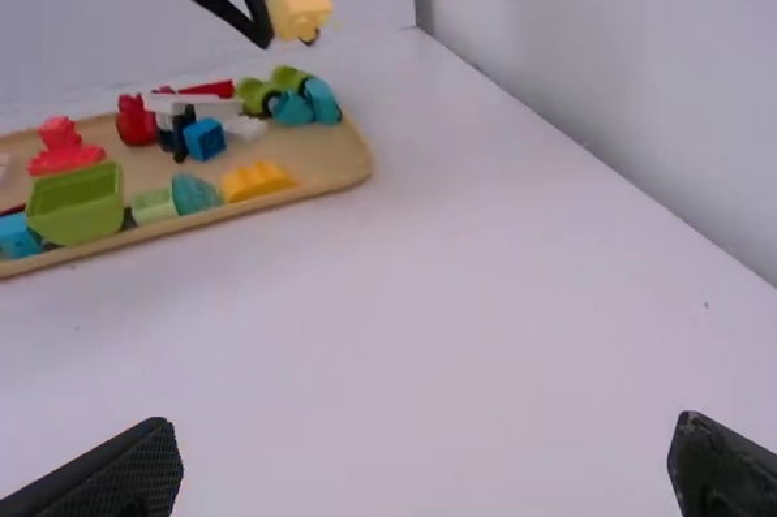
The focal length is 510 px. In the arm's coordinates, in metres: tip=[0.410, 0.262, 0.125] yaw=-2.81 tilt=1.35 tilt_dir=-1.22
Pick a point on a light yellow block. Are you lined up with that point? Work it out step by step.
Light yellow block: at (300, 5)
Going straight down, the gripper lands: below the picture
Offset right in the picture ≈ -0.071 m
Offset up in the picture ≈ 0.273 m
Picture right, in the arm's axes = (cos(yaw), sin(yaw)) = (cos(-2.81), sin(-2.81)) = (-0.946, -0.326)
Picture up, in the arm's axes = (-sin(yaw), cos(yaw)) = (0.326, -0.946)
Move = offset right × picture right + offset up × picture up = -0.071 × (-0.946, -0.326) + 0.273 × (0.326, -0.946) = (0.156, -0.235) m
Goal = tip + move = (0.410, 0.262) + (0.156, -0.235) = (0.566, 0.027) m
Distance to move = √(0.156² + (-0.235)²) = 0.282 m
Lined up (within 0.02 m)? 0.282 ≥ 0.02, so no
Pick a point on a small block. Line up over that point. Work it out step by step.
Small block: at (154, 205)
Going straight down, the gripper lands: below the picture
Offset right in the picture ≈ -0.225 m
Offset up in the picture ≈ 0.293 m
Picture right, in the arm's axes = (cos(yaw), sin(yaw)) = (cos(-2.81), sin(-2.81)) = (-0.946, -0.326)
Picture up, in the arm's axes = (-sin(yaw), cos(yaw)) = (0.326, -0.946)
Move = offset right × picture right + offset up × picture up = -0.225 × (-0.946, -0.326) + 0.293 × (0.326, -0.946) = (0.308, -0.204) m
Goal = tip + move = (0.410, 0.262) + (0.308, -0.204) = (0.718, 0.058) m
Distance to move = √(0.308² + (-0.204)²) = 0.369 m
Lined up before moving (within 0.02 m)? 0.369 ≥ 0.02, so no
